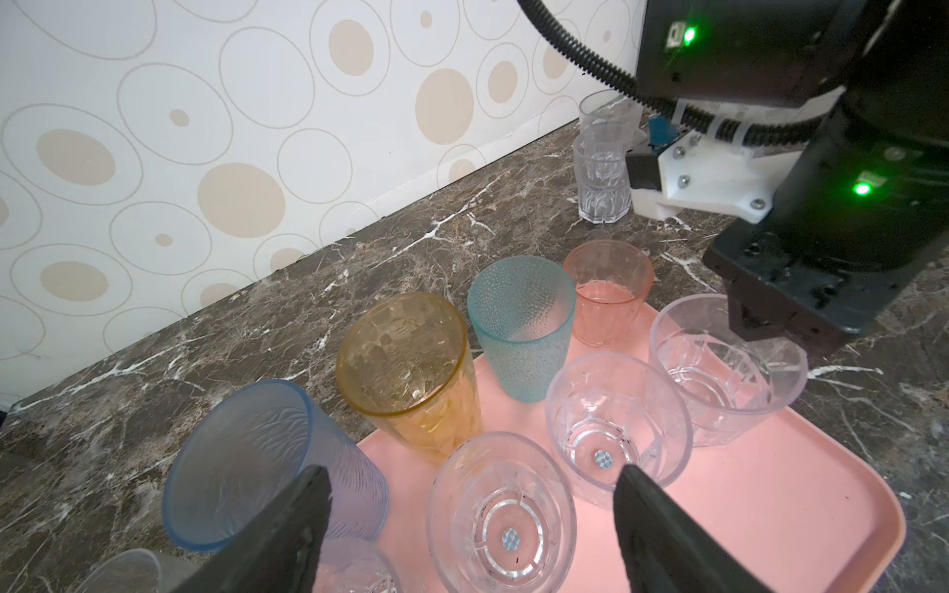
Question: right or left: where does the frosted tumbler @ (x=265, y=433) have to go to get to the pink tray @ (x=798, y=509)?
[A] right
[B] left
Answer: [A]

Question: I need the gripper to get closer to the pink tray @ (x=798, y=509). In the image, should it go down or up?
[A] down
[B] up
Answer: [A]

